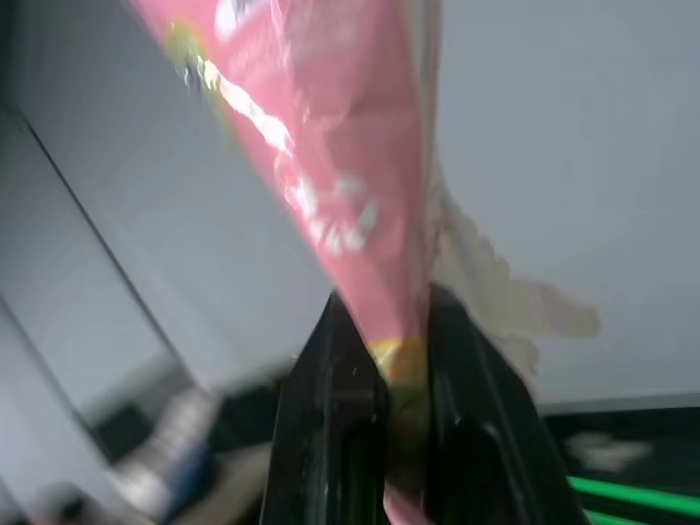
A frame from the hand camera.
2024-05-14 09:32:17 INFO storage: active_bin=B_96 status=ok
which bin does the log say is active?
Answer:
B_96
Measure the point at (327,141) to pixel (392,380), straight line.
Answer:
3.5 centimetres
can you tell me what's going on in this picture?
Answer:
a black gripper is holding a shiny pink package with white markings up in front of a plain grey-white surface, with blurry clutter in the lower left and a bright green strip at the lower right.
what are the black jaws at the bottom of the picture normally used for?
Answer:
gripping and holding things
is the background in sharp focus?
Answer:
no, it's blurry
At what distance from the camera does the point at (327,141) appear?
Answer:
5.8 centimetres
